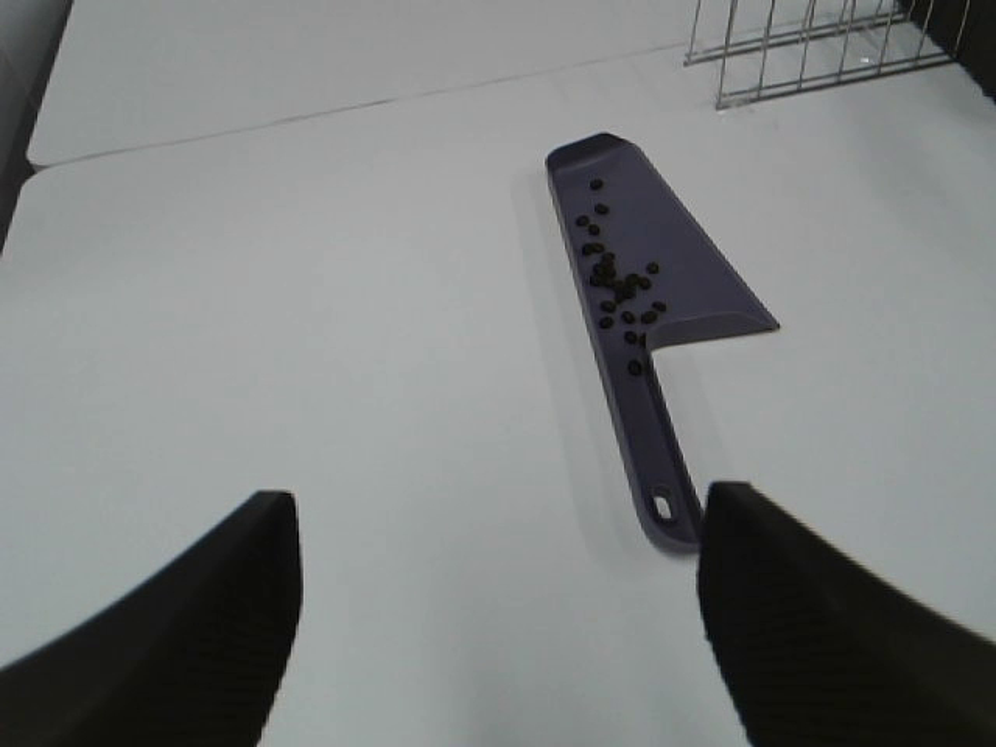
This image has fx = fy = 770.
For the fingers to line up with the coffee beans @ (621, 280), the hand should shift 9.0 cm right.
The left-right offset of the grey-purple dustpan @ (685, 280) with respect to the end effector is 13.2 cm right.
The range from the camera to the grey-purple dustpan @ (685, 280) is 51.0 cm.
